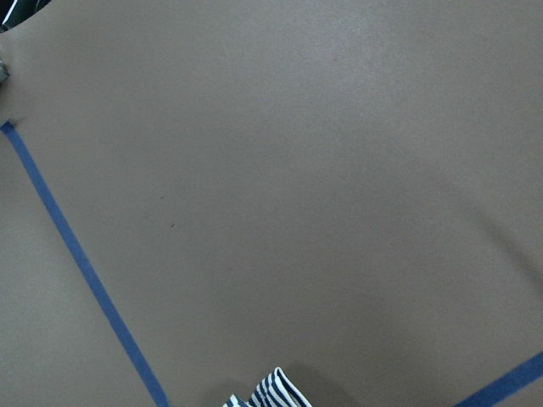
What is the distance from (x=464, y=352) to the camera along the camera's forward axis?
209 millimetres

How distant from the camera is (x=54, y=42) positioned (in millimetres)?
308

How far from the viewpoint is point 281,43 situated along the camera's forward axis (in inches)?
10.08

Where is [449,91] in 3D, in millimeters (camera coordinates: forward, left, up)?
(224, -101, 63)

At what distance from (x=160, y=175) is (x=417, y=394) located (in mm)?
209

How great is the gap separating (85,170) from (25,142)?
63mm

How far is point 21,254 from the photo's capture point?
30.1 centimetres

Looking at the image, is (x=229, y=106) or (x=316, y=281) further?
(x=229, y=106)

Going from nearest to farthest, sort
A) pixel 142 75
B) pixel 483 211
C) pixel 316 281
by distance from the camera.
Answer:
pixel 483 211 → pixel 316 281 → pixel 142 75

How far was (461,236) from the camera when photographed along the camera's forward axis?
21.4cm

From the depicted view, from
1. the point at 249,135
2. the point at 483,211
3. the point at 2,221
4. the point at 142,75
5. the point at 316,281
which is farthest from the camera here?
the point at 2,221

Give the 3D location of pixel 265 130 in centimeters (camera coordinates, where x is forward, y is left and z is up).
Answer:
(25.4, 0.4, 4.7)

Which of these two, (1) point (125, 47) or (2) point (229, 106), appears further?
(1) point (125, 47)

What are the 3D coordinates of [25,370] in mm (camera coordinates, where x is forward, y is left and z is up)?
(292, 185, -126)

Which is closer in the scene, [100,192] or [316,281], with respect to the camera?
[316,281]

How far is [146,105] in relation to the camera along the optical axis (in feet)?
0.921

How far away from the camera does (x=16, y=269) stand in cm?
30.2

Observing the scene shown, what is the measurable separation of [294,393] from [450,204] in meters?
0.139

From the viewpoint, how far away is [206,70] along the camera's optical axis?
270mm

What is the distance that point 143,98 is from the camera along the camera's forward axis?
0.924 ft

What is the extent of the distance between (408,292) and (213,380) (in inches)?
5.22

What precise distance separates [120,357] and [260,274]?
0.383 ft

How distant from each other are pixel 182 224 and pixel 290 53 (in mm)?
133
